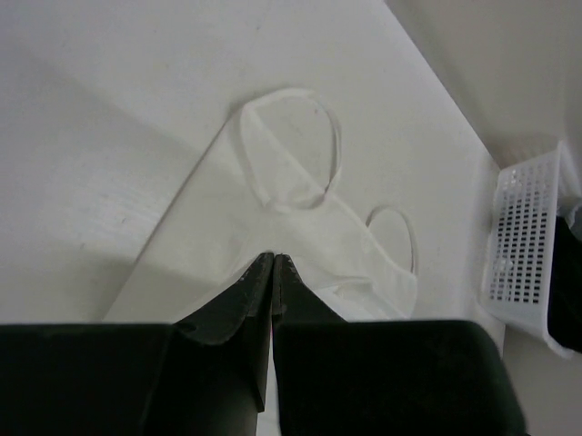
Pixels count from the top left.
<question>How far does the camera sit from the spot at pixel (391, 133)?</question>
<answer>44.3 cm, roughly.</answer>
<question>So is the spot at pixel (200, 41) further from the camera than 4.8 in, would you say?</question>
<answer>Yes</answer>
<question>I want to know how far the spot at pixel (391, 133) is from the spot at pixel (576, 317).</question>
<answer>Approximately 50.8 cm.</answer>
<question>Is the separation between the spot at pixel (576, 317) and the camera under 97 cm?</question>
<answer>Yes</answer>
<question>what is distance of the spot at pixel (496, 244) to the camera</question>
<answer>The spot at pixel (496, 244) sits about 64.2 cm away.</answer>
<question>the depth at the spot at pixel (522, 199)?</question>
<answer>62.8 cm from the camera.</answer>
